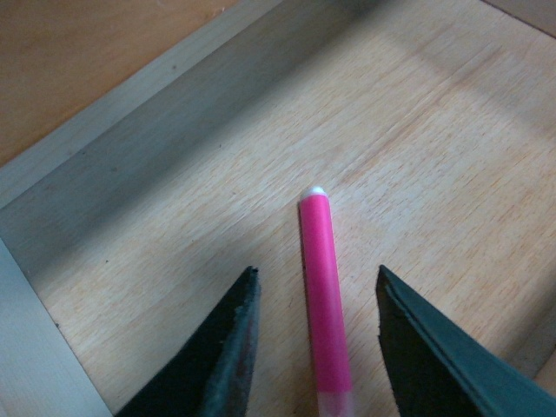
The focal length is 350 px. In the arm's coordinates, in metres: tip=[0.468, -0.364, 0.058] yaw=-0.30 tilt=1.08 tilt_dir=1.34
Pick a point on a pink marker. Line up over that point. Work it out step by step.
Pink marker: at (328, 345)
Going straight down, the gripper lands at: (312, 334)
Offset right in the image ~ 0.007 m
Offset up in the image ~ -0.004 m
Image right, in the arm's axes = (cos(yaw), sin(yaw)) = (cos(-0.30), sin(-0.30)) = (0.955, -0.296)
Image up, in the arm's axes = (-sin(yaw), cos(yaw)) = (0.296, 0.955)
Move = offset right * image right + offset up * image up = 0.007 * (0.955, -0.296) + (-0.004) * (0.296, 0.955) = (0.006, -0.006) m
Goal = tip + move = (0.468, -0.364) + (0.006, -0.006) = (0.474, -0.370) m
Length of the move = sqrt(0.006**2 + (-0.006)**2) = 0.008 m
Already lined up (within 0.02 m)? 0.008 < 0.02, so yes
